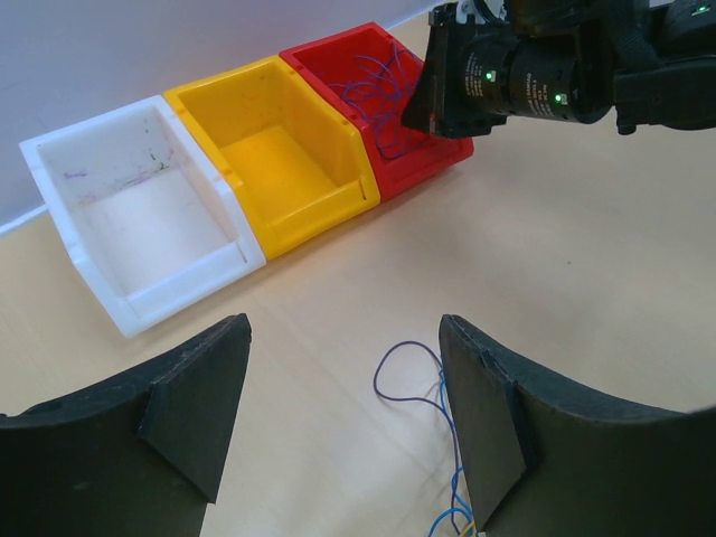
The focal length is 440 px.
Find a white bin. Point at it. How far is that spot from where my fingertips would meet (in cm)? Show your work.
Where the fingertips would meet: at (343, 322), depth ≈ 14.9 cm
White bin: at (152, 226), depth ≈ 40.5 cm
Forward = object depth - fingertip depth = 40.5 - 14.9 = 25.6 cm
Right of the fingertips ≈ -18.8 cm
Down from the fingertips ≈ -6.1 cm
Total distance = √(forward² + right² + down²) = √(25.6² + (-18.8)² + (-6.1)²) = 32.3 cm
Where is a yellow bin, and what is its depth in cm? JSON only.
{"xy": [292, 159], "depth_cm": 46.0}
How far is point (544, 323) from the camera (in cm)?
37.8
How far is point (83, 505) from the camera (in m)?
0.06
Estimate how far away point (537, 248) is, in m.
0.42
